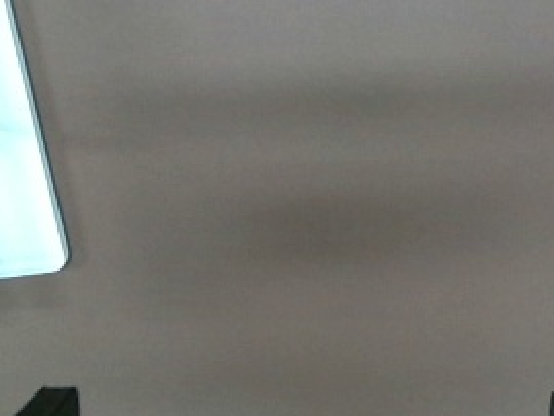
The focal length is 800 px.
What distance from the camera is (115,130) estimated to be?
1.806 feet

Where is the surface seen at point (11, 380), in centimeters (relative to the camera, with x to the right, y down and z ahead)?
(-19.3, 12.4, 62.8)

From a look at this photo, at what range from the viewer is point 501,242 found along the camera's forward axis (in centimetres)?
54.7

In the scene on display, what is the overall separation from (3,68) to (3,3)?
4.4 centimetres

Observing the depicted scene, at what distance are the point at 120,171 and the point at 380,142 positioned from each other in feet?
0.588

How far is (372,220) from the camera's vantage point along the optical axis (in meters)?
0.552

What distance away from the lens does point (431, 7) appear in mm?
496

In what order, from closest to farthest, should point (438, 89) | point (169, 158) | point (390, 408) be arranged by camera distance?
point (438, 89)
point (169, 158)
point (390, 408)

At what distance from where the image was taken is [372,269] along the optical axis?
56.6 cm

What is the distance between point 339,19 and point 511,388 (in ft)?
0.976

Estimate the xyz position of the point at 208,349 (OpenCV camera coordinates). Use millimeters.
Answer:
(-48, 100, 602)

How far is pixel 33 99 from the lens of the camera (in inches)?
21.60

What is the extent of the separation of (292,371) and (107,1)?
0.961 ft

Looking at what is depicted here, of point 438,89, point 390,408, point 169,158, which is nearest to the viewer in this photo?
point 438,89

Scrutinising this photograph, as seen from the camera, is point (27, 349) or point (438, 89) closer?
point (438, 89)

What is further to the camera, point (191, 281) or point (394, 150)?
point (191, 281)

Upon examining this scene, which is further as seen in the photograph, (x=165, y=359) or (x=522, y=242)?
(x=165, y=359)

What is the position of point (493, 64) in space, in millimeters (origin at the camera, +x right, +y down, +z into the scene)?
(142, -94, 505)

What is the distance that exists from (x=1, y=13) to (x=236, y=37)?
154 millimetres

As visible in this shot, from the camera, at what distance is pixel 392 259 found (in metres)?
0.561

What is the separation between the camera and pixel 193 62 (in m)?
0.528

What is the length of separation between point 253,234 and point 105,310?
123 mm

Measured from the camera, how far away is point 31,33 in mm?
534
